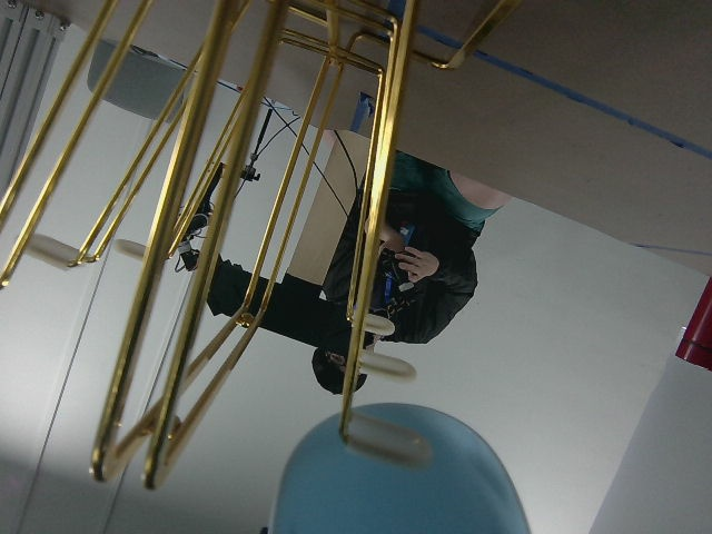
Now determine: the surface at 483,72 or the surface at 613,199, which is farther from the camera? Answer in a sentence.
From the camera's viewpoint, the farther of the surface at 483,72 and the surface at 613,199 is the surface at 613,199.
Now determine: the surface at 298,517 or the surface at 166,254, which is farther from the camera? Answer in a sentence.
From the camera's viewpoint, the farther of the surface at 298,517 and the surface at 166,254 is the surface at 298,517.
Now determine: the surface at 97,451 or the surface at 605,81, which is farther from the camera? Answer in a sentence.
From the camera's viewpoint, the farther of the surface at 97,451 and the surface at 605,81 is the surface at 605,81.
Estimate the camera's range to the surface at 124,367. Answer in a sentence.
The surface at 124,367 appears at a camera distance of 113 millimeters.
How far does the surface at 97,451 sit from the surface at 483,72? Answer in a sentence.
The distance separating the surface at 483,72 and the surface at 97,451 is roughly 257 millimeters.
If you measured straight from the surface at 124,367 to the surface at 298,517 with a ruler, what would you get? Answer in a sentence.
The actual distance between the surface at 124,367 and the surface at 298,517 is close to 94 millimeters.
